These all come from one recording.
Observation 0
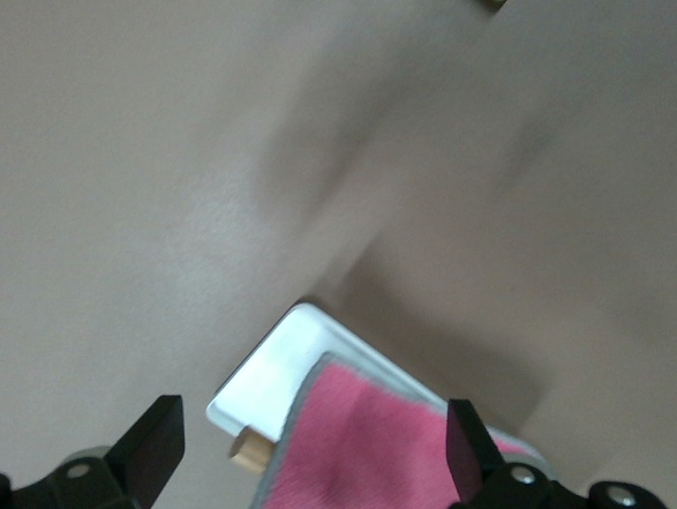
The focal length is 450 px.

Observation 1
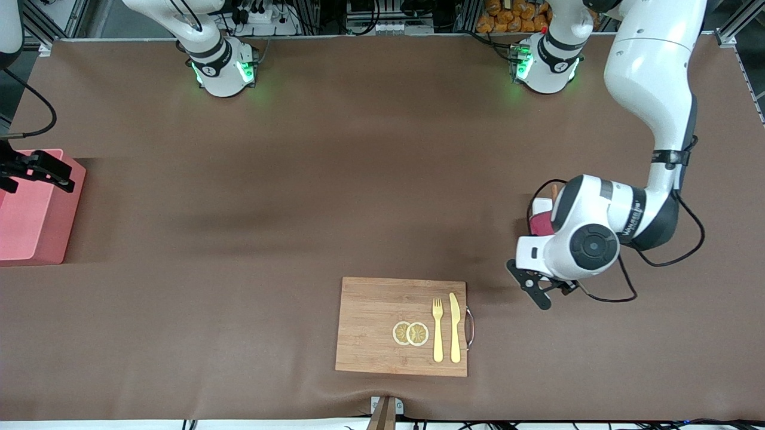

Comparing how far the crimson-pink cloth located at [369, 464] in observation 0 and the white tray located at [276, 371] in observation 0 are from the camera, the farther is the white tray.
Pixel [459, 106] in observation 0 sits 9.3 inches from the camera.
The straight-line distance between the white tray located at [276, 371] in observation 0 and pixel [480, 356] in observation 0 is 5.2 inches.
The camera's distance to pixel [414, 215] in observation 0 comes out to 10.1 inches.
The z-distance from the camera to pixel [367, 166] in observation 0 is 9.8 inches.
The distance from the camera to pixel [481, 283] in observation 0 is 10.6 inches.
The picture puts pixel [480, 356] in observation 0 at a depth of 11.3 inches.
